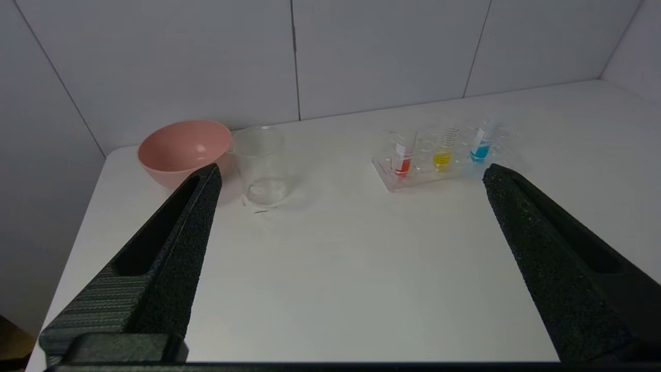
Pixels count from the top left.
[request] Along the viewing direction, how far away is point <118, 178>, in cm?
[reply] That's 58.0 cm.
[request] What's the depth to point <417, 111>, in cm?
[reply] That's 71.0 cm.
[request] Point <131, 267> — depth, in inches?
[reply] 3.0 in, roughly.
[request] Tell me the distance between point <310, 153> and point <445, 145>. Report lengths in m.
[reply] Estimated: 0.237 m.
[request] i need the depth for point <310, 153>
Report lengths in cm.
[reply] Roughly 61.9 cm from the viewpoint.
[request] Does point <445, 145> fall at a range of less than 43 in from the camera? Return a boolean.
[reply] true
